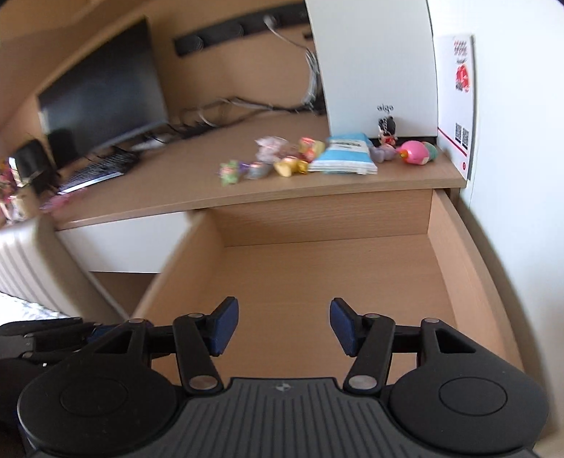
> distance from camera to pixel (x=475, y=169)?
291 mm.
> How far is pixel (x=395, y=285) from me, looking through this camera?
361 mm.
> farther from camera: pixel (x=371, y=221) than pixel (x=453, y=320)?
Yes.
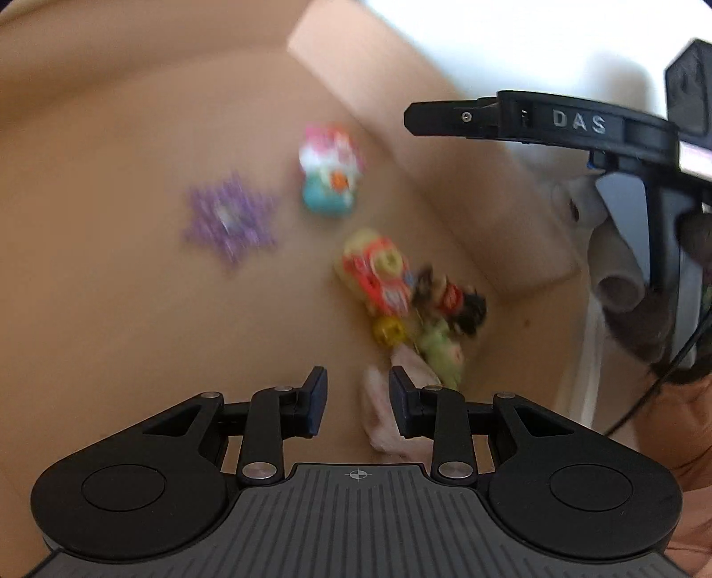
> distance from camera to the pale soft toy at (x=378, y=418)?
183 mm.
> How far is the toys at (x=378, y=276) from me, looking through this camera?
200 mm.
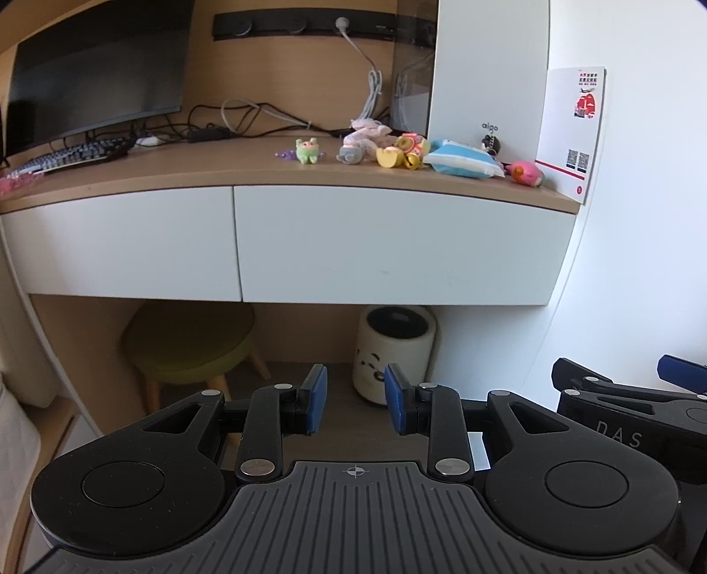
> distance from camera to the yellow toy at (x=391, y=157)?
379 mm.
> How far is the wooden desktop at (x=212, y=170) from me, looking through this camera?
339 mm.
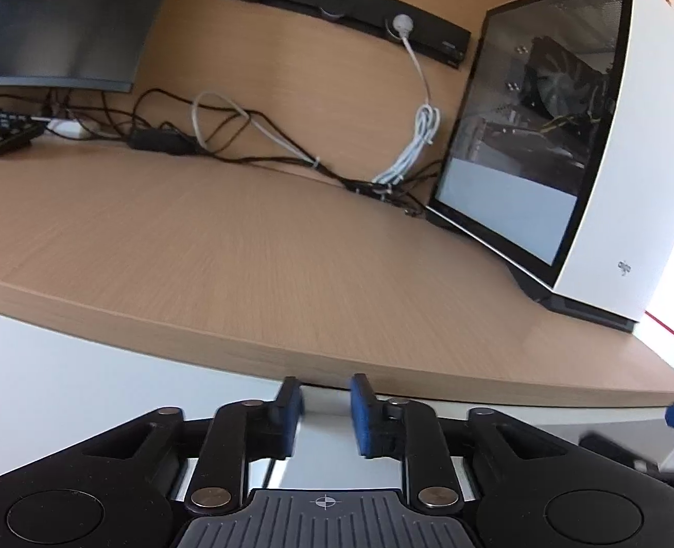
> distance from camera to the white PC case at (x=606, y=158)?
292 mm.
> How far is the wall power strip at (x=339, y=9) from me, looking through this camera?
537 mm.
